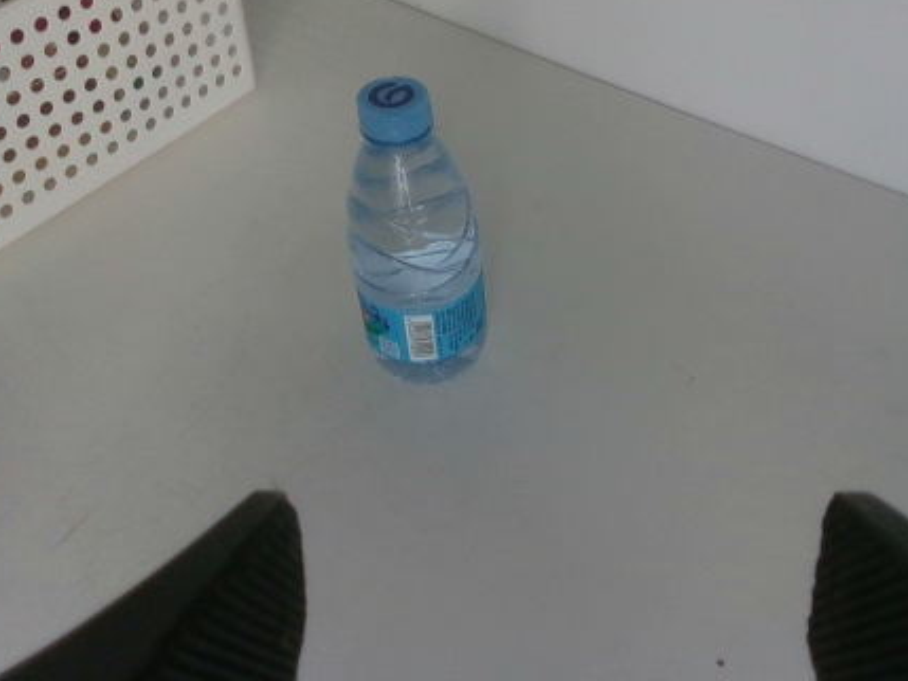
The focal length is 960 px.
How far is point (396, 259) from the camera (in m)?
0.443
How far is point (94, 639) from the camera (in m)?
0.080
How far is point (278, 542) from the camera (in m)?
0.105
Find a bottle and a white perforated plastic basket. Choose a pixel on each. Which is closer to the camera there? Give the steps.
Bottle: at (411, 208), depth ≈ 43.1 cm
White perforated plastic basket: at (43, 39), depth ≈ 54.3 cm
Compare the depths: 43.1 < 54.3
Answer: bottle
